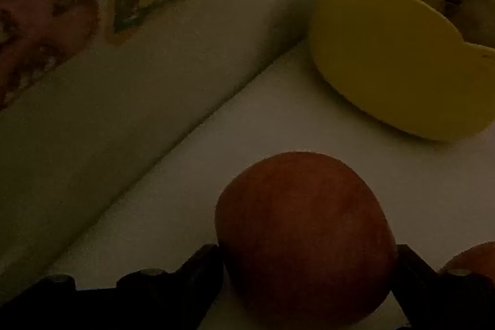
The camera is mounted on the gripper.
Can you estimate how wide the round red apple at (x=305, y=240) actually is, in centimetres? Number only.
5.3

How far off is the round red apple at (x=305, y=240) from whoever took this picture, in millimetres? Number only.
122

